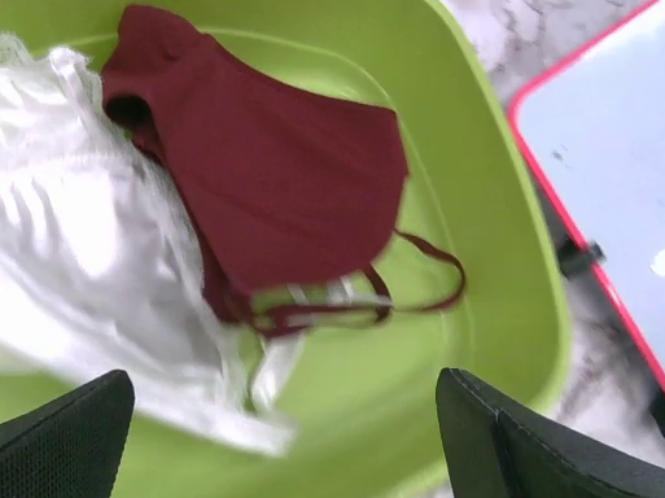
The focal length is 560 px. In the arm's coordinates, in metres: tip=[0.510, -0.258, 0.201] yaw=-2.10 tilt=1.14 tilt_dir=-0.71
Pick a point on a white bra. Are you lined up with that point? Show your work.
White bra: at (16, 291)
Spot straight below the gripper: (191, 408)
Gap right in the image: about -0.076 m
Gap up in the image: about 0.040 m
Image right, in the arm's axes = (cos(yaw), sin(yaw)) = (cos(-2.10), sin(-2.10)) = (-0.505, -0.863)
Image up, in the arm's axes = (-sin(yaw), cos(yaw)) = (0.863, -0.505)
Move = gap right * image right + gap up * image up = -0.076 * (-0.505, -0.863) + 0.040 * (0.863, -0.505) = (0.073, 0.045) m
New position = tip + move = (0.510, -0.258) + (0.073, 0.045) = (0.583, -0.213) m
Length of the move = sqrt(0.073^2 + 0.045^2) = 0.086 m
Lined up (within 0.02 m)? 0.086 >= 0.02, so no
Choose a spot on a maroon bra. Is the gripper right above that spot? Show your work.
Maroon bra: at (288, 173)
Spot straight below the gripper: (191, 408)
Gap right in the image: about 0.043 m
Gap up in the image: about 0.122 m
Image right, in the arm's axes = (cos(yaw), sin(yaw)) = (cos(-2.10), sin(-2.10)) = (-0.505, -0.863)
Image up, in the arm's axes = (-sin(yaw), cos(yaw)) = (0.863, -0.505)
Move = gap right * image right + gap up * image up = 0.043 * (-0.505, -0.863) + 0.122 * (0.863, -0.505) = (0.084, -0.099) m
New position = tip + move = (0.510, -0.258) + (0.084, -0.099) = (0.594, -0.357) m
Length of the move = sqrt(0.084^2 + (-0.099)^2) = 0.130 m
Lined up (within 0.02 m)? 0.130 >= 0.02, so no
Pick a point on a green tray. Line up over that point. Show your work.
Green tray: at (521, 304)
Spot straight below the gripper: (191, 408)
Gap right in the image: about 0.193 m
Gap up in the image: about 0.066 m
Image right, in the arm's axes = (cos(yaw), sin(yaw)) = (cos(-2.10), sin(-2.10)) = (-0.505, -0.863)
Image up, in the arm's axes = (-sin(yaw), cos(yaw)) = (0.863, -0.505)
Move = gap right * image right + gap up * image up = 0.193 * (-0.505, -0.863) + 0.066 * (0.863, -0.505) = (-0.041, -0.200) m
New position = tip + move = (0.510, -0.258) + (-0.041, -0.200) = (0.469, -0.458) m
Length of the move = sqrt((-0.041)^2 + (-0.200)^2) = 0.204 m
Lined up before moving (within 0.02 m)? 0.204 >= 0.02, so no
